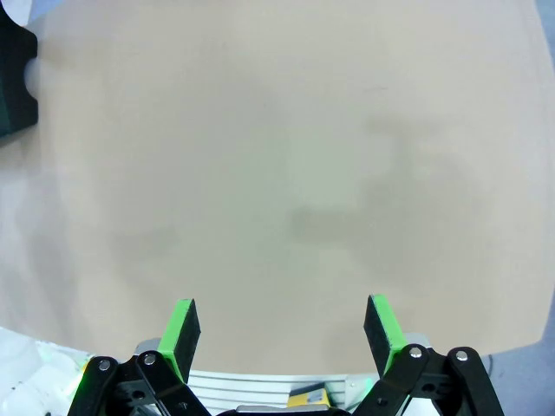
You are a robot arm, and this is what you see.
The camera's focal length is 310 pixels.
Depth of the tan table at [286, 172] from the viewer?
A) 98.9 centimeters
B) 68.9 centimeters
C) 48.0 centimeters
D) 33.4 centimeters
D
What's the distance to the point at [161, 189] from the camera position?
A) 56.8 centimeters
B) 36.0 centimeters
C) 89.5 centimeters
B
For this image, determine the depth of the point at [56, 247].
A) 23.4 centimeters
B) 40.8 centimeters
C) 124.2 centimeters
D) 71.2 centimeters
B
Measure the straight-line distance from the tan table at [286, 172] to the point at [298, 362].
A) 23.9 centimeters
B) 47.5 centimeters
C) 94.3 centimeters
A
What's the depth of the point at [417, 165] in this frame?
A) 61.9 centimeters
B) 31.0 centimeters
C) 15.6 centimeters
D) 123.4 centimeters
B
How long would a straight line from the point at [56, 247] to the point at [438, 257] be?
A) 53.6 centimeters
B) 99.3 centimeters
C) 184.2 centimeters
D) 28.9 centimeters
A
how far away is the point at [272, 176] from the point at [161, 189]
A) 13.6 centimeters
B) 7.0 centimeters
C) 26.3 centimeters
A
